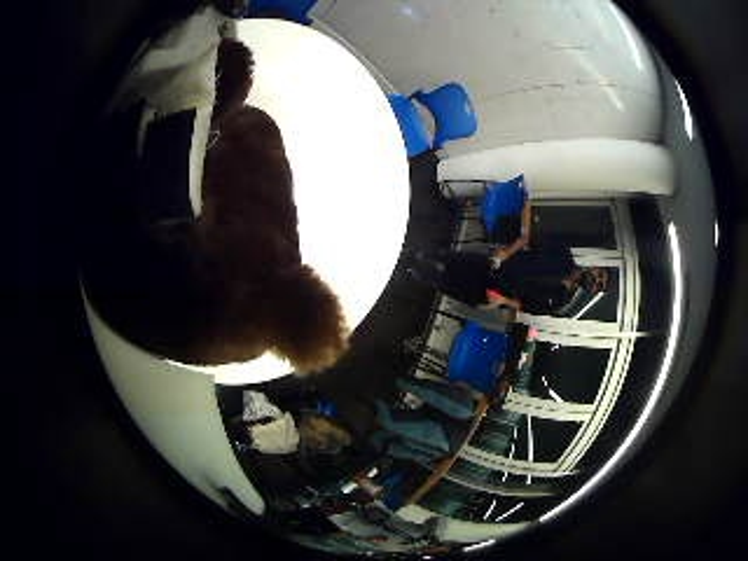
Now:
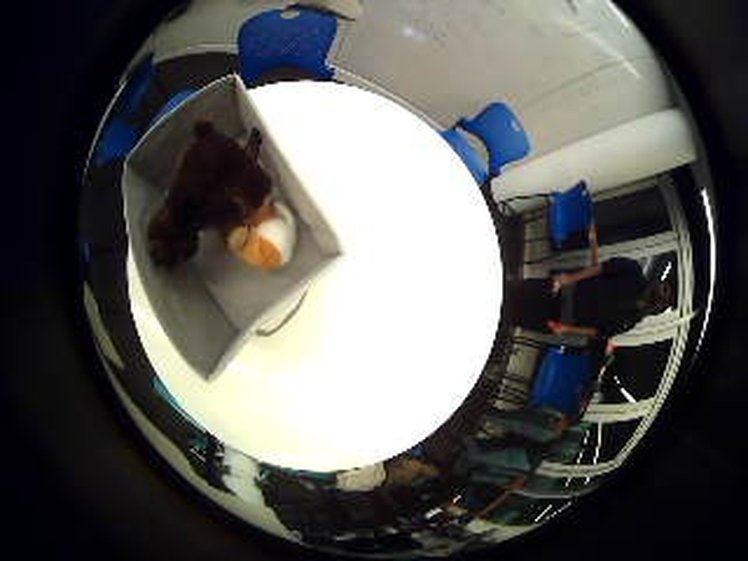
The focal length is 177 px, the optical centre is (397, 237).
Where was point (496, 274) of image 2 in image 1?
[401, 209]
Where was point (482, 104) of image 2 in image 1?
[442, 81]
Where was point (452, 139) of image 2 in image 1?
[398, 100]
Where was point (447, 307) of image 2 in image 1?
[337, 212]
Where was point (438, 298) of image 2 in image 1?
[328, 199]
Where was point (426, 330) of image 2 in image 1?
[309, 225]
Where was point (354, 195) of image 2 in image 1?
[275, 96]
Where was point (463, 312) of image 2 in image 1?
[355, 225]
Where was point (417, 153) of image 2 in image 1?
[344, 84]
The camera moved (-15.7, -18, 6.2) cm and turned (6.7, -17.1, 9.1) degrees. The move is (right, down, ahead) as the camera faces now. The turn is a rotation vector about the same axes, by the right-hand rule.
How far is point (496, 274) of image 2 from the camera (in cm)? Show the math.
In image 1: (401, 209)
Lens distortion: too large to triangulate
Depth ≈ 57.7 cm
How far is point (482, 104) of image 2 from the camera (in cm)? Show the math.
In image 1: (442, 81)
Lens distortion: too large to triangulate
Depth ≈ 127.9 cm
